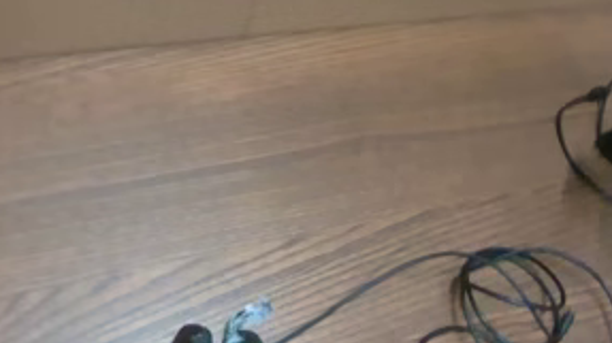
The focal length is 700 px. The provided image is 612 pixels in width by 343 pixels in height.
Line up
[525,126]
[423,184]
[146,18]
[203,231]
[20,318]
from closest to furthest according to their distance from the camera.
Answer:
[20,318] → [203,231] → [146,18] → [423,184] → [525,126]

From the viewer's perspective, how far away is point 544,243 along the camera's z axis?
0.80m

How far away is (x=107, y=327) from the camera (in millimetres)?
594

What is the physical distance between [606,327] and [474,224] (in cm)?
16.5

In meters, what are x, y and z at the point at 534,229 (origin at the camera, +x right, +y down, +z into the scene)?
(0.249, 0.062, 0.806)

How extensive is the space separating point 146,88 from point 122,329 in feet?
0.87

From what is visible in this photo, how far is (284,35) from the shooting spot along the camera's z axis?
837mm

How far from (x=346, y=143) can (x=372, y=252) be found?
13.0 cm

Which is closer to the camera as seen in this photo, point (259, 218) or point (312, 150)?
point (259, 218)

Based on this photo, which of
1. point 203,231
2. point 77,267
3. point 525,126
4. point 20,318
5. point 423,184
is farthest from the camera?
point 525,126

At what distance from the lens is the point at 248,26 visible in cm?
79.8

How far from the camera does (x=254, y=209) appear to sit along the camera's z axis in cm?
70.2

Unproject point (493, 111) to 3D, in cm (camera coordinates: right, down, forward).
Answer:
(22.8, -7.5, 88.1)

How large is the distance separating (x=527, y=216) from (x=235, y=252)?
1.133 feet

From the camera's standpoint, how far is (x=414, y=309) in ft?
2.31

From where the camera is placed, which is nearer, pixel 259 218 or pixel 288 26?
pixel 259 218

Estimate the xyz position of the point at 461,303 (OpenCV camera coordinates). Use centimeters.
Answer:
(15.2, 13.0, 72.5)

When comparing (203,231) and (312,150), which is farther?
(312,150)

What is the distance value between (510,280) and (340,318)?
20.1cm

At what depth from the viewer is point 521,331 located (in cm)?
73.2

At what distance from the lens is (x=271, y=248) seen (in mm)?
686

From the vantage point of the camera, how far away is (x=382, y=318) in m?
0.69

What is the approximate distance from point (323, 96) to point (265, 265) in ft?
0.74
